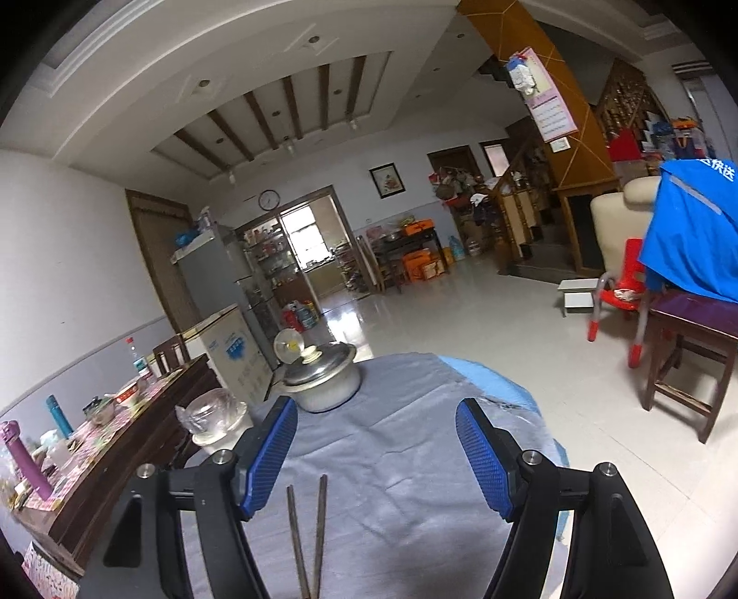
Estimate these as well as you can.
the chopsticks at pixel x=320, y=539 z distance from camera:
32.4 cm
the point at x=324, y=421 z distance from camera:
63.4 cm
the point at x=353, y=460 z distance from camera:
47.7 cm
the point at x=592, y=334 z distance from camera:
130.1 cm
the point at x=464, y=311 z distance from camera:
258.2 cm
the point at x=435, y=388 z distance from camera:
58.2 cm
